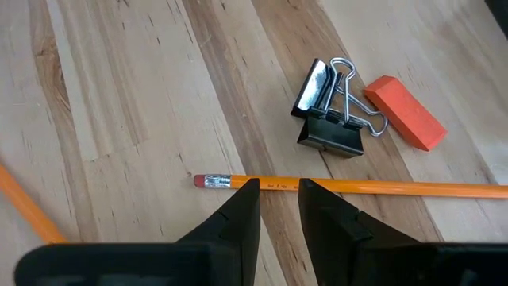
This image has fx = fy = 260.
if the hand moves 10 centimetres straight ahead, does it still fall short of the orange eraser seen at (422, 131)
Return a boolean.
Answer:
False
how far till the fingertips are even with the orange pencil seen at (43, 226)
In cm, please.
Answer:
1.9 centimetres or so.
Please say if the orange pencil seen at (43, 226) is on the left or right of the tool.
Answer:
The answer is left.
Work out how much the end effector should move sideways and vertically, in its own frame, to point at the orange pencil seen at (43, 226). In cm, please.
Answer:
Move 12.8 centimetres left and 3.4 centimetres down.
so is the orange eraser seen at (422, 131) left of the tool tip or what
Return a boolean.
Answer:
False
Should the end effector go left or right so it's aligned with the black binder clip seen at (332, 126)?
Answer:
I'd say right.
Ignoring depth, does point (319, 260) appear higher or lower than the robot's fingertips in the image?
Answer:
In the image, point (319, 260) appears lower than the robot's fingertips.
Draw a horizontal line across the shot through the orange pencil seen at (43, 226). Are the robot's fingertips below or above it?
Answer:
In the shot, the robot's fingertips are above the orange pencil seen at (43, 226).
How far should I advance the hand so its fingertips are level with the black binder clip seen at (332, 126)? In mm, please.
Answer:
41 millimetres ahead.
